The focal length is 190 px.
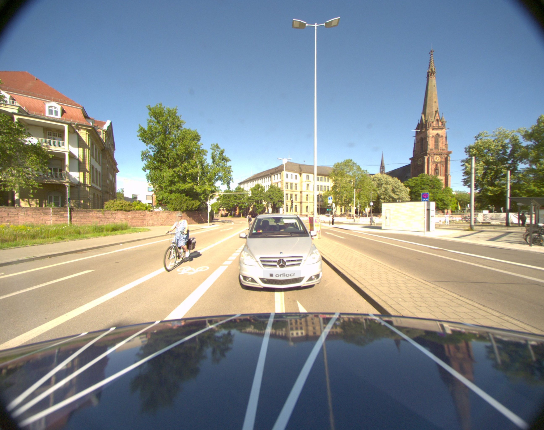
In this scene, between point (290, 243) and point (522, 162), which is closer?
point (290, 243)

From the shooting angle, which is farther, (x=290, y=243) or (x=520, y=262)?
(x=520, y=262)

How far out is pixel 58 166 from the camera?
28.3 meters

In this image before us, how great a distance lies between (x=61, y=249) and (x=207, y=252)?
24.9 ft

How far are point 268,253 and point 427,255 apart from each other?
787 centimetres

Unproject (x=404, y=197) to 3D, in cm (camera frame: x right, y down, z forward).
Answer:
(4620, -687, 6692)

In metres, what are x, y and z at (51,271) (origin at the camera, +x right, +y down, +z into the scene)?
(-7.39, 1.80, 6.37)

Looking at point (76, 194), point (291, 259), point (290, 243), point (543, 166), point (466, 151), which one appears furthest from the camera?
point (466, 151)

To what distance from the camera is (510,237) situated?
13.8 meters

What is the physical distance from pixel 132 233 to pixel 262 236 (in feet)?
53.1

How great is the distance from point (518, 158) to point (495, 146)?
591cm

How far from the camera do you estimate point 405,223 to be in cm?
1831

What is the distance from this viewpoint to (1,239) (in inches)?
393

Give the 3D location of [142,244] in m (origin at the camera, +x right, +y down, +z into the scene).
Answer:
(-8.29, 1.75, 12.09)

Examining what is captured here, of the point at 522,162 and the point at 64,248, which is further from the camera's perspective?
the point at 522,162

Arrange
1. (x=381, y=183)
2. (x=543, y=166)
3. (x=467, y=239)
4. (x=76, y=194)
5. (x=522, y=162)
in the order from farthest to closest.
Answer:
(x=381, y=183), (x=522, y=162), (x=543, y=166), (x=76, y=194), (x=467, y=239)

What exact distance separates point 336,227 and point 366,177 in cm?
4513

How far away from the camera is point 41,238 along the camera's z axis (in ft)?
37.7

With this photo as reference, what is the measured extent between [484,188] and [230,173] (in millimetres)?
53084

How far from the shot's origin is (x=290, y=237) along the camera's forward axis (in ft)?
16.0

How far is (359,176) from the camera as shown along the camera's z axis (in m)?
60.5

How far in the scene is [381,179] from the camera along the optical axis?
70014 mm

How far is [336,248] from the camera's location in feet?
28.0
